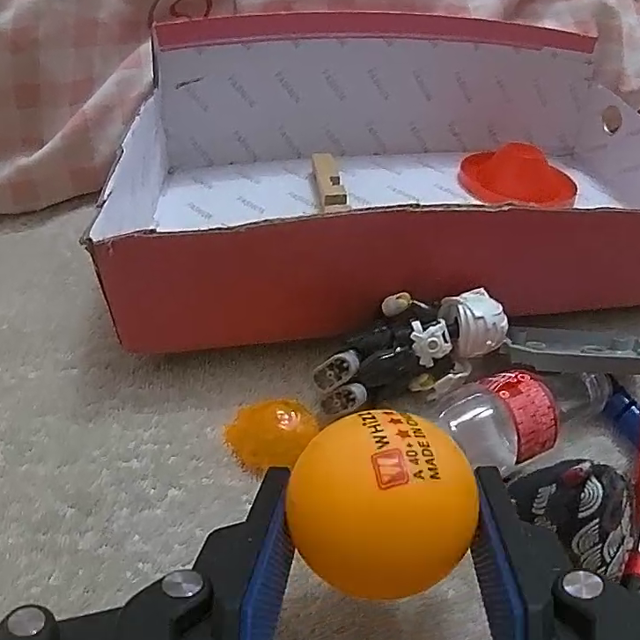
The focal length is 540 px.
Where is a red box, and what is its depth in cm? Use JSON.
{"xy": [214, 245], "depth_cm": 16.1}
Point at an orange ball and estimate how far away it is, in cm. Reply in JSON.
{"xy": [379, 499], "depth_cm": 9.1}
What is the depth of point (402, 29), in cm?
27.2
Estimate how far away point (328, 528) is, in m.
0.093
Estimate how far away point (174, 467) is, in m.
0.163
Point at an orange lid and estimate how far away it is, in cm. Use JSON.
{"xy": [517, 173], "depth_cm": 28.1}
